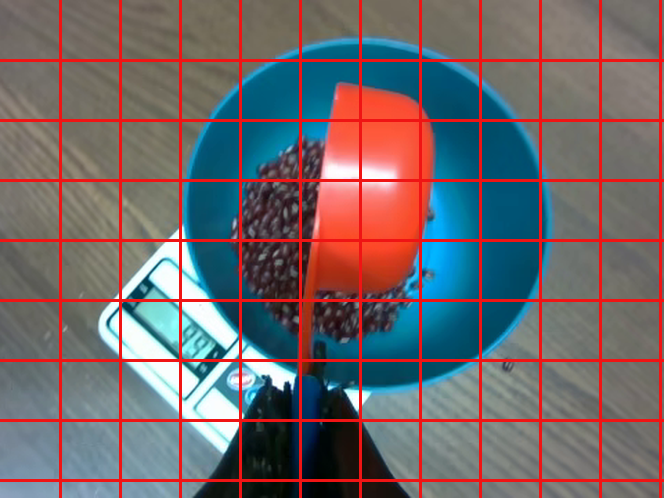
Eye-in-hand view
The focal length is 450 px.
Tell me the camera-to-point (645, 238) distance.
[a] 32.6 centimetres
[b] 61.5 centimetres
a
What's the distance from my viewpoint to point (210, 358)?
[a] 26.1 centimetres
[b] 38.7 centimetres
a
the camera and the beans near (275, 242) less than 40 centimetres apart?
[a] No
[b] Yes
b
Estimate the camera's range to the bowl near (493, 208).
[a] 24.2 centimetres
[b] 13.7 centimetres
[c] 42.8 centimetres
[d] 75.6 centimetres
a
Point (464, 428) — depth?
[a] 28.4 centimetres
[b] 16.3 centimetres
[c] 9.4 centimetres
a
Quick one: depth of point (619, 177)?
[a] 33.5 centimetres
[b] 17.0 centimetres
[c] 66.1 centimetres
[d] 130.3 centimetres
a
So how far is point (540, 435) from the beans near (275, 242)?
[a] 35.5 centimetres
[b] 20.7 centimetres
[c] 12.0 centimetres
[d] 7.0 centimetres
b
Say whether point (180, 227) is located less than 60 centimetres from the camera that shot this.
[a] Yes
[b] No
a
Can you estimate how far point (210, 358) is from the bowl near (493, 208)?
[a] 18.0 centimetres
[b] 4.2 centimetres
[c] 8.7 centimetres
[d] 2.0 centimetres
a
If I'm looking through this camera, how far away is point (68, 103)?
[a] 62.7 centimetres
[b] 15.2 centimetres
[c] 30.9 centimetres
c
